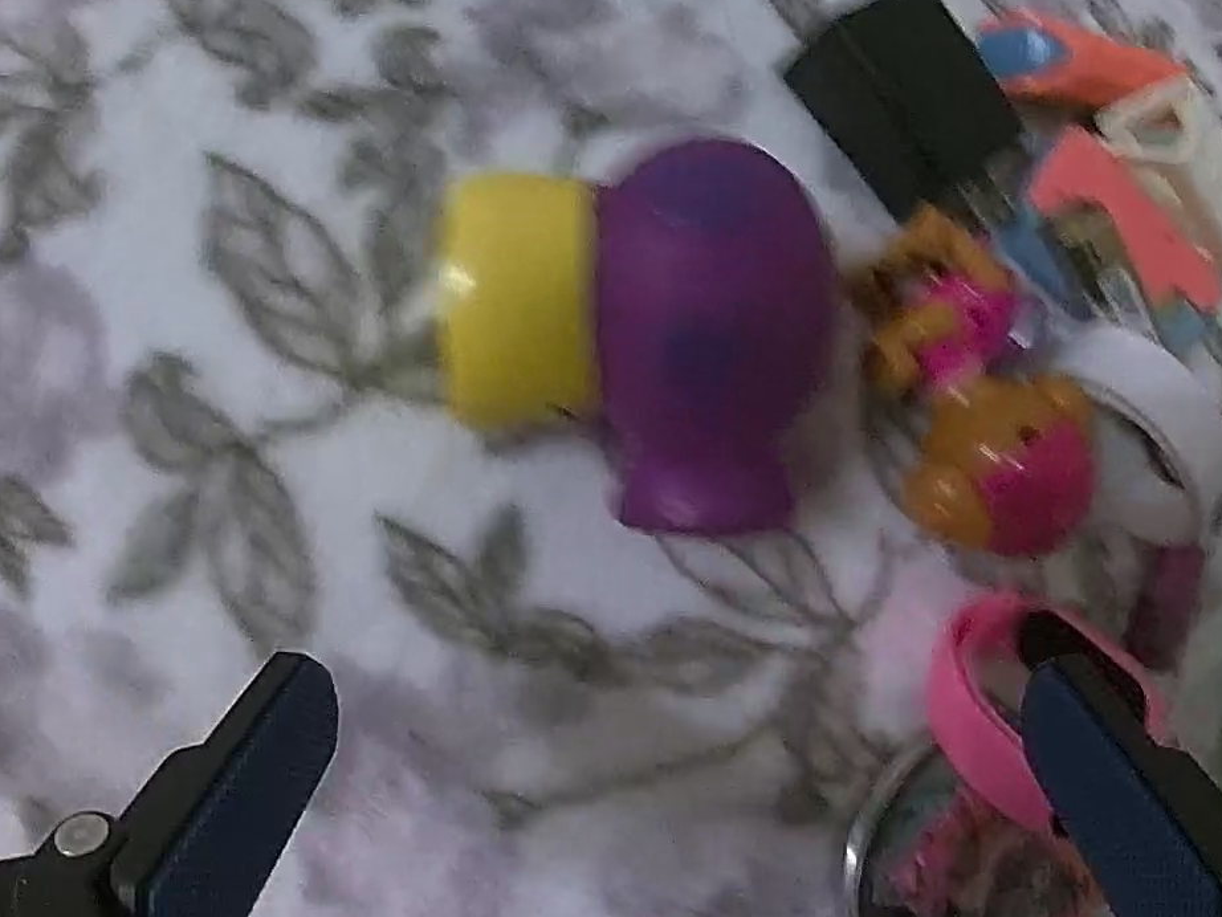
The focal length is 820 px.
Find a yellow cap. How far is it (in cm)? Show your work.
Position in the image: (518, 237)
Edge pixels: (514, 173), (518, 424)
Size in the image = √((518 - 514)² + (424 - 173)²) = 251 px
Real size ≈ 4.0 cm
Depth = focal length · real size / size in the image = 820 · 4.0 / 251 = 13.1 cm
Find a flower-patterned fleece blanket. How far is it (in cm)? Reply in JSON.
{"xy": [69, 35], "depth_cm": 14.1}
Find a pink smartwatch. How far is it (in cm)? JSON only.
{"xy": [1011, 632], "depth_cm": 17.0}
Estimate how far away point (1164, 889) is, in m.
0.064
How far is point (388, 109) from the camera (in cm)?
16.1
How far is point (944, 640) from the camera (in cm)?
15.2
